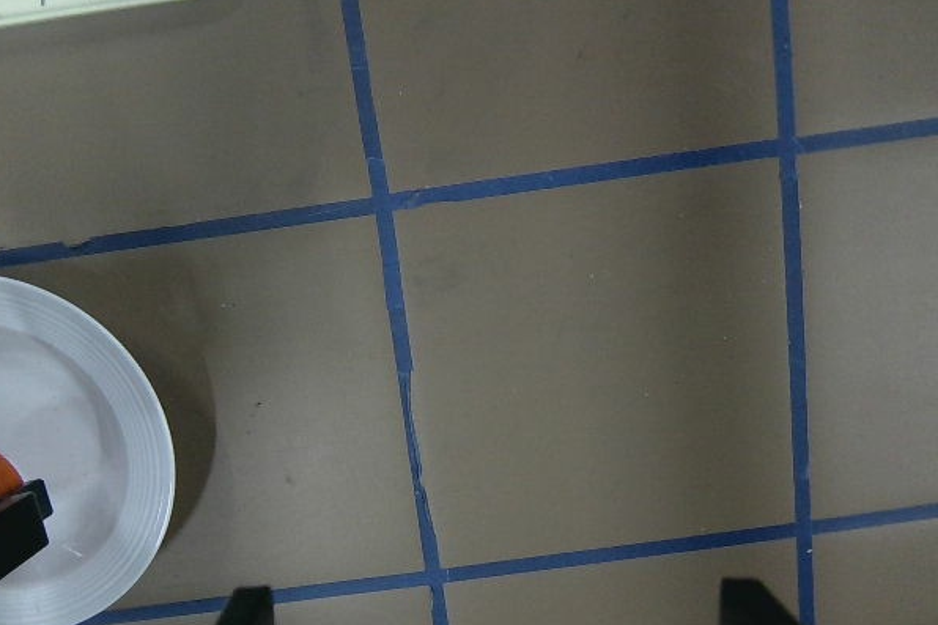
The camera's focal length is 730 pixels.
The plate at (33, 381) sideways from the fingers: how far, in cm? Reply in plain English.
=> The side-to-side move that centers the gripper on the plate at (33, 381) is 25.7 cm to the left.
vertical gripper-frame offset to the plate at (33, 381), in cm? Reply in plain English.
=> In the gripper frame, the vertical correction needed to align with the plate at (33, 381) is 0.4 cm up.
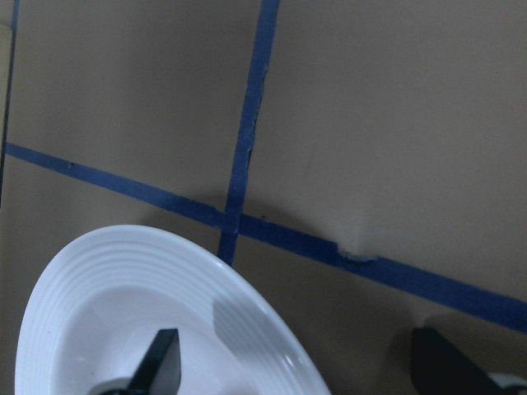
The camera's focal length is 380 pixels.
The plate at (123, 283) sideways from the fingers: how far, in cm? Reply in plain English.
=> The side-to-side move that centers the gripper on the plate is 8.1 cm to the left.
vertical gripper-frame offset to the plate, in cm? Reply in plain English.
=> In the gripper frame, the vertical correction needed to align with the plate is 1.4 cm up.
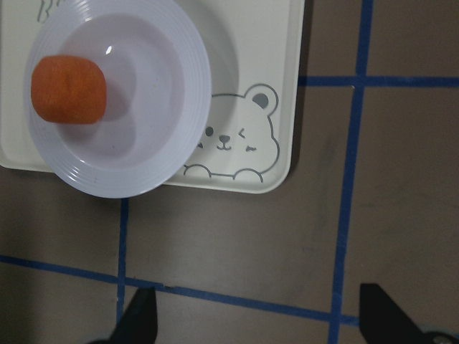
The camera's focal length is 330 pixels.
The plate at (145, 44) sideways from the fingers: how far, in cm? Reply in plain English.
=> The side-to-side move that centers the gripper on the plate is 10.2 cm to the left.
vertical gripper-frame offset to the plate, in cm? Reply in plain English.
=> In the gripper frame, the vertical correction needed to align with the plate is 17.4 cm up.
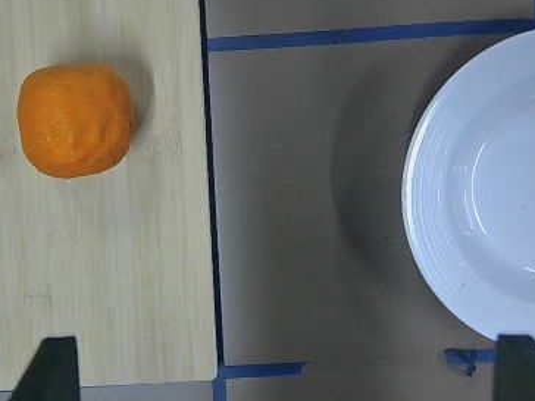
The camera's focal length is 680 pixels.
The orange sideways from the fingers: how far, in cm? Reply in plain English.
=> The side-to-side move that centers the gripper on the orange is 10.5 cm to the left.
vertical gripper-frame offset to the orange, in cm? Reply in plain English.
=> In the gripper frame, the vertical correction needed to align with the orange is 3.2 cm up.
